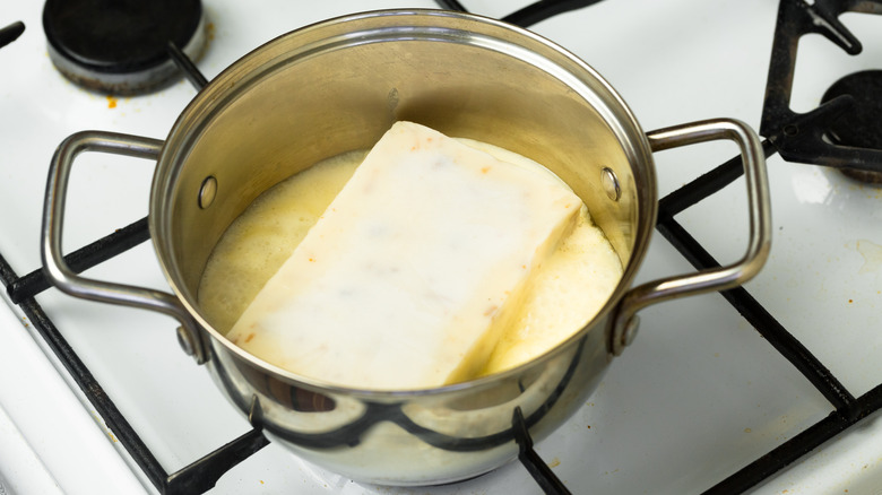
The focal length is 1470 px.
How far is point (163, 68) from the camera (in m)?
0.716
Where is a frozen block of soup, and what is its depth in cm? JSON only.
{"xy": [411, 268], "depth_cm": 60.4}
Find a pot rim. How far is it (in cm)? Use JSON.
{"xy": [270, 59], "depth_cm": 61.6}
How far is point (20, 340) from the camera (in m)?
0.634
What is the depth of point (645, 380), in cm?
63.3
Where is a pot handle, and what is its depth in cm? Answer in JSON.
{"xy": [710, 275], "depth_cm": 53.2}
